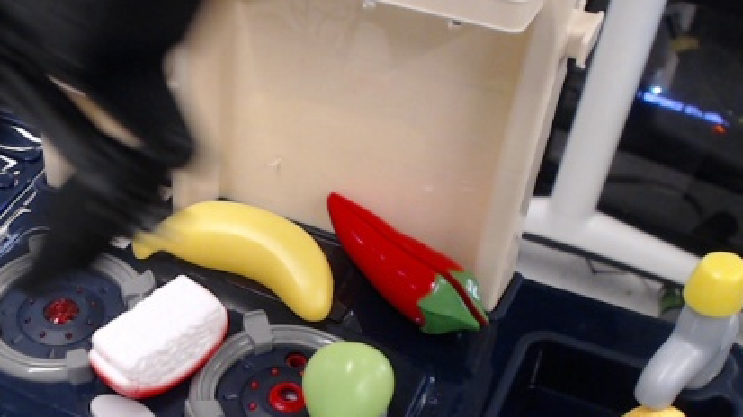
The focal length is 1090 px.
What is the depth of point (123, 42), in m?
0.267
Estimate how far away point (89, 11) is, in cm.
24.7
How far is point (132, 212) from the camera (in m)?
0.269
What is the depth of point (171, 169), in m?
0.254
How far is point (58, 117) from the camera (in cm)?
27.7
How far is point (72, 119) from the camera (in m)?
0.278
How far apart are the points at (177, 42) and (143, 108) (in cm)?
3.0
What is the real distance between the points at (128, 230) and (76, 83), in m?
0.038
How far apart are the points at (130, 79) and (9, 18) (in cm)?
3.2
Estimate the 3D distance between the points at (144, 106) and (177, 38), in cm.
3.1
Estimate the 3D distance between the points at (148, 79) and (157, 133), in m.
0.019
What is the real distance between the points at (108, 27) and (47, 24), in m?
0.014
